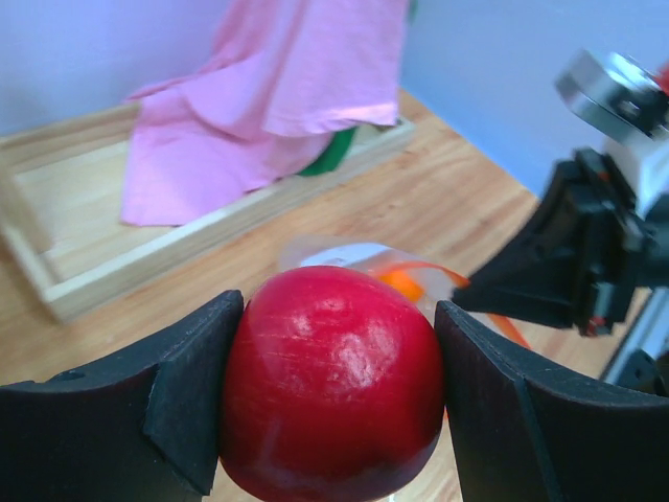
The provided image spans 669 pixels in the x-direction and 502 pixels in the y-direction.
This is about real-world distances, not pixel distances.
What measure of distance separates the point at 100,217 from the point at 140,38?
252mm

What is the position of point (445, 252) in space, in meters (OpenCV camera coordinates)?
(0.155, -0.003, 0.605)

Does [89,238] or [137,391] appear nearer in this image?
[137,391]

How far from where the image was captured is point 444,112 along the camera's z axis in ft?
2.825

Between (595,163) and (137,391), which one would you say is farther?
(595,163)

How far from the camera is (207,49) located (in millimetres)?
628

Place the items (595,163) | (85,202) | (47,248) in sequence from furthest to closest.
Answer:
(85,202) > (47,248) > (595,163)

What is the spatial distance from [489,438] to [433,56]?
86.4cm

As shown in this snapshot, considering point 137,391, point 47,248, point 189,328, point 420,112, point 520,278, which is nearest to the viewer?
point 137,391

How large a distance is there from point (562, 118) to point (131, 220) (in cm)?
69.8

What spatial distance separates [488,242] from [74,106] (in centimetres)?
62.7

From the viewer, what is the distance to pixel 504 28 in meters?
0.698

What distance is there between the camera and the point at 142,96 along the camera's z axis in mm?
590

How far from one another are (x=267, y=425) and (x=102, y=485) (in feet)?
0.133

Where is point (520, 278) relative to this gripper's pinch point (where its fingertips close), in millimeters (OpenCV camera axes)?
(118, -3, 116)

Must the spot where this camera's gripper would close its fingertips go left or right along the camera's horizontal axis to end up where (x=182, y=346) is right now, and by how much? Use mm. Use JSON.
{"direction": "left", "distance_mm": 36}

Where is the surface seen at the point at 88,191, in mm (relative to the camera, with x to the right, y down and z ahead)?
(-321, -80, 513)

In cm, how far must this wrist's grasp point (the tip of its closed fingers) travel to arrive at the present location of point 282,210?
43.6

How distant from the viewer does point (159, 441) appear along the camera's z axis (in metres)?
0.082

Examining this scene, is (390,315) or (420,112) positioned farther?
(420,112)

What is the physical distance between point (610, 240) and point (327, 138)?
0.330 m

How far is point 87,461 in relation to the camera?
0.062 metres

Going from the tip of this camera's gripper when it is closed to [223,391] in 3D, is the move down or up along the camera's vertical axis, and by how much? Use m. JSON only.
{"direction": "down", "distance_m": 0.020}

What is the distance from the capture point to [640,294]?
0.655 metres

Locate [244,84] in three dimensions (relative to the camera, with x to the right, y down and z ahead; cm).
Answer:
(-13.8, -24.2, 57.7)

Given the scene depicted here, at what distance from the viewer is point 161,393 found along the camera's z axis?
82 mm

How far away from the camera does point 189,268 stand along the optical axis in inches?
19.41
